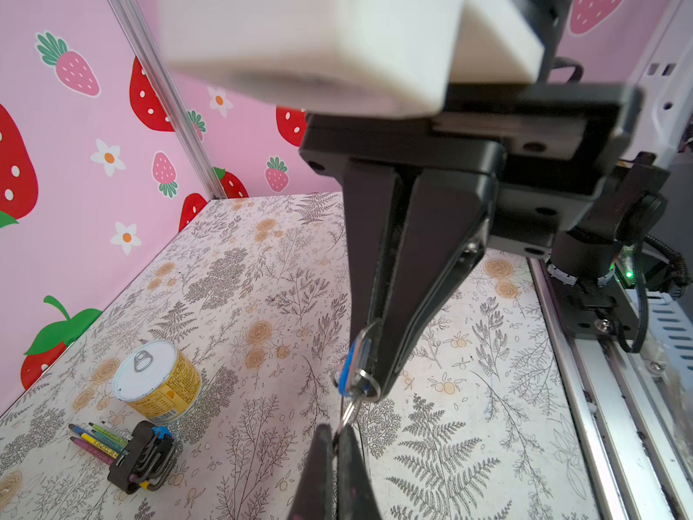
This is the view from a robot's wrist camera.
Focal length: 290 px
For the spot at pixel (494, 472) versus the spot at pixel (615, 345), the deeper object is the spot at pixel (615, 345).
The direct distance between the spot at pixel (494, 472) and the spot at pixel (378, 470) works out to 0.102 m.
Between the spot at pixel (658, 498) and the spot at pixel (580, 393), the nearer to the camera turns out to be the spot at pixel (658, 498).
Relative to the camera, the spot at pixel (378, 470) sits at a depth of 0.267 m.
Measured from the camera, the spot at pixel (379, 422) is 0.299 m away.
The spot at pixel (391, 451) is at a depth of 0.278 m.
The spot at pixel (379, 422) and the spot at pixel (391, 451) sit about 0.028 m from each other.
